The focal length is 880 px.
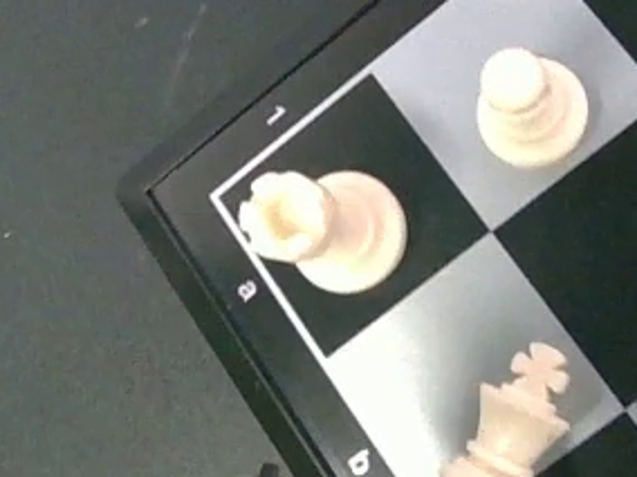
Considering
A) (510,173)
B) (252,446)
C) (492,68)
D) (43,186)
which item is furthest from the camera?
(43,186)

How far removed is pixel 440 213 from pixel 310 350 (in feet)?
0.09

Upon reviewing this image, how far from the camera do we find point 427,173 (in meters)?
0.13

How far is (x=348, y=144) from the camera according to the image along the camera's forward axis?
0.446ft

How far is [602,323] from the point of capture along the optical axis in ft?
0.39

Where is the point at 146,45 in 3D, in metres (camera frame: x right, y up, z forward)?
(-0.031, 0.036, 0.169)

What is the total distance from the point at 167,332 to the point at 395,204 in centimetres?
5.6

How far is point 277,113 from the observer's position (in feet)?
0.46

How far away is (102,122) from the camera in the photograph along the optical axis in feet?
0.56

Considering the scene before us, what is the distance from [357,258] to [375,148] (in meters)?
0.02

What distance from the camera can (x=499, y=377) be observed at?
0.408ft

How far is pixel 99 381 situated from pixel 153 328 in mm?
14

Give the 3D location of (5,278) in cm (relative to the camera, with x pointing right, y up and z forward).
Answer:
(-5.8, -0.8, 17.6)

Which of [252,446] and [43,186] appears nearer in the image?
[252,446]

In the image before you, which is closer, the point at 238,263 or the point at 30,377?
the point at 238,263

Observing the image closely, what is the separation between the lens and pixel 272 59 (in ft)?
0.47

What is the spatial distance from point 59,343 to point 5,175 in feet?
0.11

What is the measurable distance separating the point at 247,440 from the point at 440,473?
0.145ft

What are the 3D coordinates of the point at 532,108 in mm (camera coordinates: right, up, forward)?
(27, 16, 107)

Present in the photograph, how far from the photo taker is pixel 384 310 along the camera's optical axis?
0.13 metres

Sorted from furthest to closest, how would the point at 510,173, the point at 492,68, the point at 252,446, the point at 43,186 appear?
the point at 43,186
the point at 252,446
the point at 510,173
the point at 492,68

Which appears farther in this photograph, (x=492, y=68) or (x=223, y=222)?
(x=223, y=222)

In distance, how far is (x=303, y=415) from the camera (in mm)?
135
